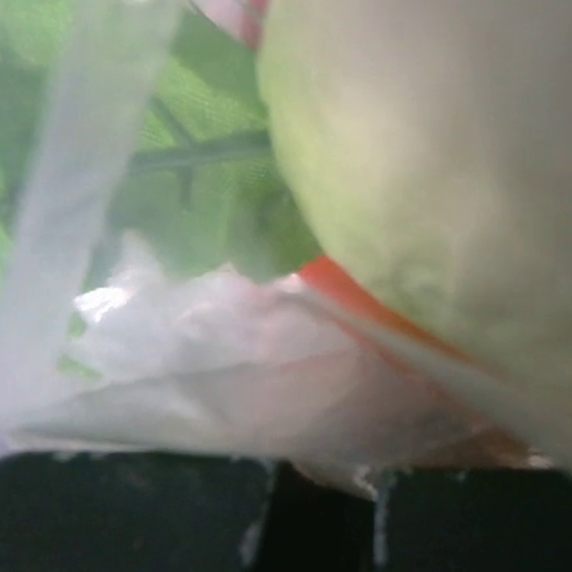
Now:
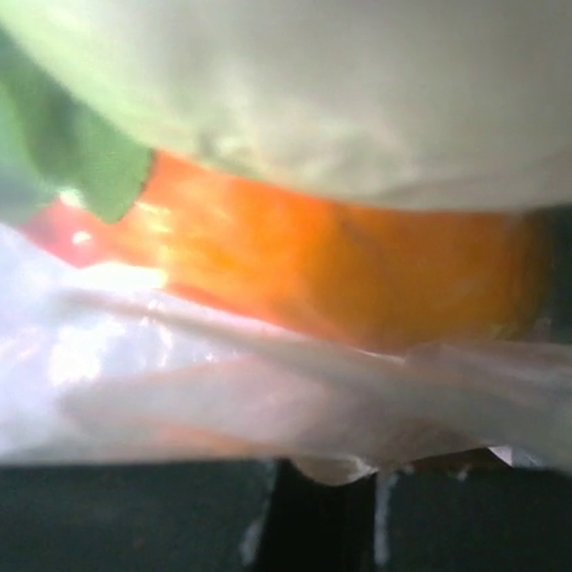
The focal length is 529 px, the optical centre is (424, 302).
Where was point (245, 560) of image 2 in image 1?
on the gripper
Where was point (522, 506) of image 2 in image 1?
on the gripper
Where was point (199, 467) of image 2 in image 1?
on the gripper
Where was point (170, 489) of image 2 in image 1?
on the gripper
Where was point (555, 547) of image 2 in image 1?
on the gripper
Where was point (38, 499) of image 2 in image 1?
on the gripper
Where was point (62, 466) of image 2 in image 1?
on the gripper
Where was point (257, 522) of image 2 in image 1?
on the gripper
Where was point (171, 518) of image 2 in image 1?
on the gripper
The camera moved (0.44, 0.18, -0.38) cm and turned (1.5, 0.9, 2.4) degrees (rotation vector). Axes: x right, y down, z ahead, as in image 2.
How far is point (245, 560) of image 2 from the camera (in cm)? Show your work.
Same point in image 1: it moves with the camera, so can't triangulate
Depth ≈ 3.4 cm
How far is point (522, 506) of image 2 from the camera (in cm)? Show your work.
Same point in image 1: it moves with the camera, so can't triangulate
Depth ≈ 3.2 cm
